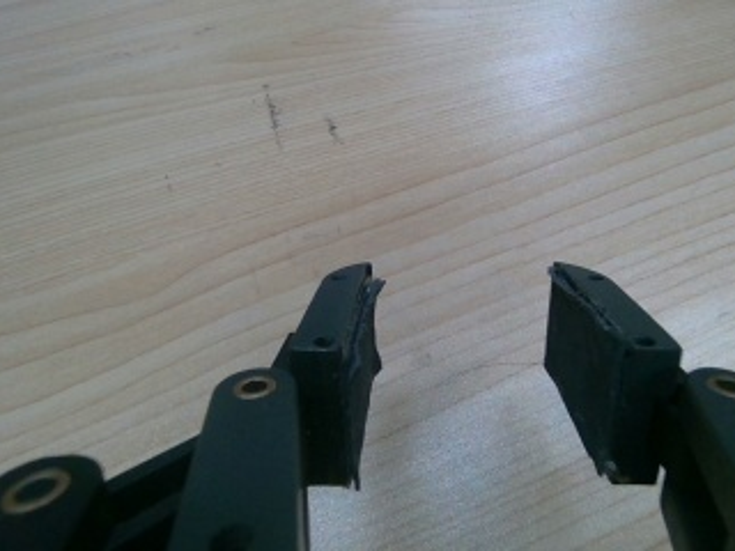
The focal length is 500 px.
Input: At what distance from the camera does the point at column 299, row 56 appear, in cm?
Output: Approximately 22.4 centimeters.
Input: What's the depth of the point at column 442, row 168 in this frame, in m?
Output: 0.176 meters from the camera.
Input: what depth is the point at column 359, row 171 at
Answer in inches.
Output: Approximately 7.1 inches.
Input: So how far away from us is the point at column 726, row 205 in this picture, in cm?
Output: Estimated at 15.1 centimeters.
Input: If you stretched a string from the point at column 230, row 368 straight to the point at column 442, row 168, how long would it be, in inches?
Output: 3.8 inches or so.
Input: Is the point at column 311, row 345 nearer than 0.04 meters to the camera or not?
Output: no
